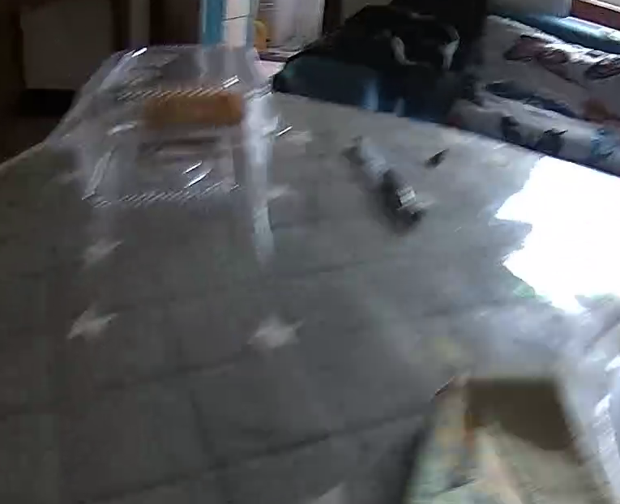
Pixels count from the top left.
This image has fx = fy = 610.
pixel column 310, row 76 camera depth: 137.6cm.
farther from viewpoint pixel column 364, row 292 vs pixel column 425, row 360: Pixel column 364, row 292.
pixel column 508, row 315/pixel column 540, row 44 farther from lens: Pixel column 540, row 44.
straight-line distance pixel column 364, row 292 to pixel column 310, row 76: 115.9cm.
